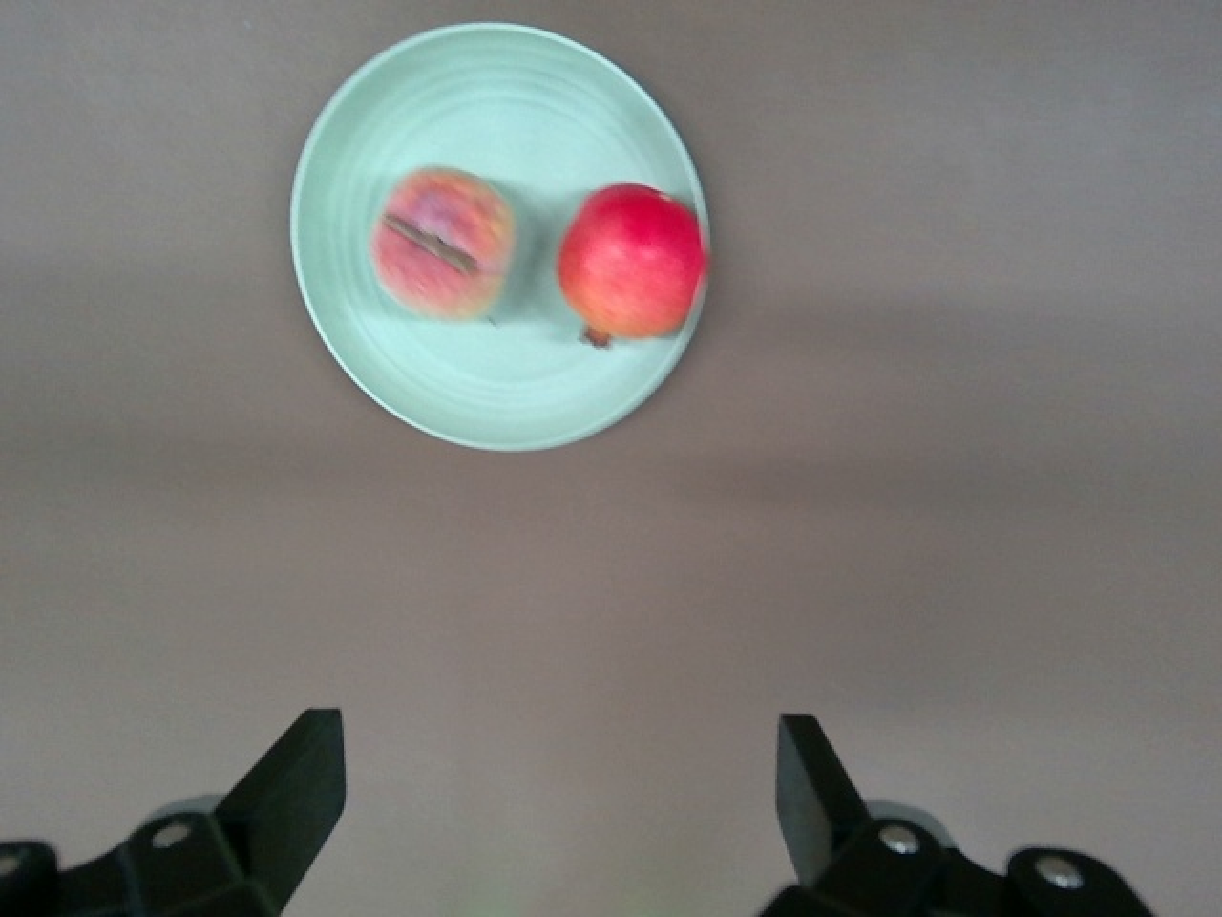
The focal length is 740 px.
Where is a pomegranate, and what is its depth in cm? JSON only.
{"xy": [634, 258], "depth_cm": 36.4}
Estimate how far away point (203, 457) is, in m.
0.469
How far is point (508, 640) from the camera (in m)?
0.521
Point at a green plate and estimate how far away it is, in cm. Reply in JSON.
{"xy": [520, 106], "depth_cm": 39.6}
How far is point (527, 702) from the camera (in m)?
0.540
